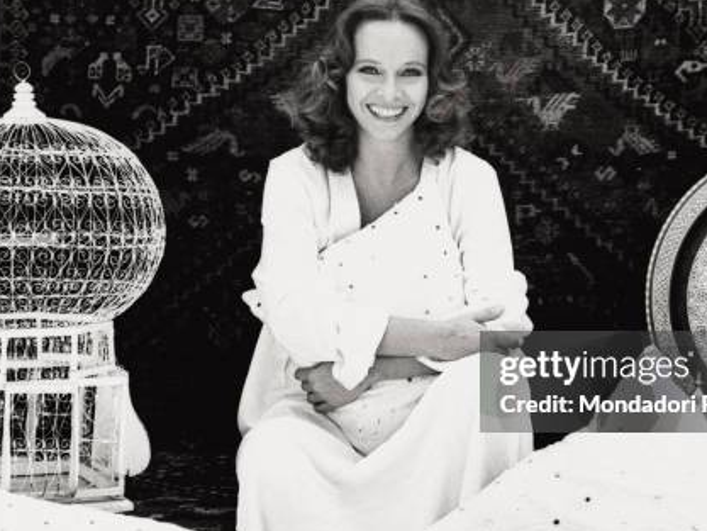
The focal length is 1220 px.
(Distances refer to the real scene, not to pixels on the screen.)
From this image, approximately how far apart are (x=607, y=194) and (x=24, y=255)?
1575 millimetres

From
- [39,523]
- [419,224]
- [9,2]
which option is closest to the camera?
[39,523]

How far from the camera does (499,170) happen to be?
342 cm

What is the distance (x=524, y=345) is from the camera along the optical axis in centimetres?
345

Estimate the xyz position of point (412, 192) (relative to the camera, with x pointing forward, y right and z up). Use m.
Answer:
(2.55, 0.12, 0.15)

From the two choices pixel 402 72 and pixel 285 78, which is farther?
pixel 285 78

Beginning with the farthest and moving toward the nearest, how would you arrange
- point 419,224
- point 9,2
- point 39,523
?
point 9,2, point 419,224, point 39,523

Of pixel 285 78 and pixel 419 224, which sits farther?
pixel 285 78

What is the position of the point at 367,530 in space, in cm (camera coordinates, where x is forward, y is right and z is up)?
(223, 2, -48)

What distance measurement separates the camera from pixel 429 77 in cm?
261

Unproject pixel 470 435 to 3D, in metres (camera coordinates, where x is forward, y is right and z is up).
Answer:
(2.23, 0.21, -0.31)

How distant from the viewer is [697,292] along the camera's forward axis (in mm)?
3004

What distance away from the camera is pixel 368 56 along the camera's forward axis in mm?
2563

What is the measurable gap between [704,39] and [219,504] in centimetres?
182

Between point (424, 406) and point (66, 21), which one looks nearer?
point (424, 406)

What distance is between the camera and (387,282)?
2.46 meters

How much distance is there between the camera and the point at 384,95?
2.53m

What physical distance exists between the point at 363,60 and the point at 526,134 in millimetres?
969

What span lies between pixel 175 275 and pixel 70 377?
88cm

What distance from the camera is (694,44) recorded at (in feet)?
10.9

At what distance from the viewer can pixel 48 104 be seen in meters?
3.38

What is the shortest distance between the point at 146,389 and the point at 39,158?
808 mm

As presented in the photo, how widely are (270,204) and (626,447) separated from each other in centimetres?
99
